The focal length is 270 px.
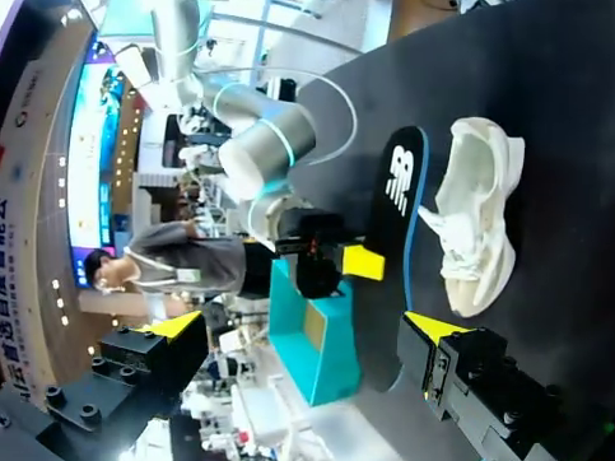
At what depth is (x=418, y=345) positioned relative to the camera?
82mm

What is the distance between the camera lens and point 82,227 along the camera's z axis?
5018mm

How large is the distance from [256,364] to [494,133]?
197.90 inches

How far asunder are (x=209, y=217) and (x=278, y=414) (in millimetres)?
3982

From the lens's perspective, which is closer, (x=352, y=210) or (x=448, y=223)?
(x=448, y=223)

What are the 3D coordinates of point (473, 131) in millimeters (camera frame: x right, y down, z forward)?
(202, -116, 266)

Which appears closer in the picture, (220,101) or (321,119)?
(220,101)

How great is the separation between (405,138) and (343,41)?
2.41m

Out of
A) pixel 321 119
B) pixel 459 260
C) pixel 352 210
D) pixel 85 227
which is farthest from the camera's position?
pixel 85 227

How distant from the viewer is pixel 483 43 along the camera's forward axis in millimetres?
309

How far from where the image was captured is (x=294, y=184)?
3.479 feet

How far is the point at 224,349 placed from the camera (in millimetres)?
3330

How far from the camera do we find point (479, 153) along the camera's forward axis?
0.31 metres

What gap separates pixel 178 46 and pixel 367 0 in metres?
2.04

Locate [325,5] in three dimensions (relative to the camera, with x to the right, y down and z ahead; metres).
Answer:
(0.212, -2.497, 2.231)

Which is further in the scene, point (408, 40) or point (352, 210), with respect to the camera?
point (352, 210)

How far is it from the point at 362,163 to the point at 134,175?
678.4cm

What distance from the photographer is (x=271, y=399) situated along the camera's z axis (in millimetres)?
1369

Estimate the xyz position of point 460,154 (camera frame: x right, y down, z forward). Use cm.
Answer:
(21.2, -10.2, 32.0)

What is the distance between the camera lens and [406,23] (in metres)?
1.31

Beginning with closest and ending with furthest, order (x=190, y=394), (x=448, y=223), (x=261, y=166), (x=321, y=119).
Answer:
1. (x=448, y=223)
2. (x=261, y=166)
3. (x=321, y=119)
4. (x=190, y=394)

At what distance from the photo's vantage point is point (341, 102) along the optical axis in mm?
742
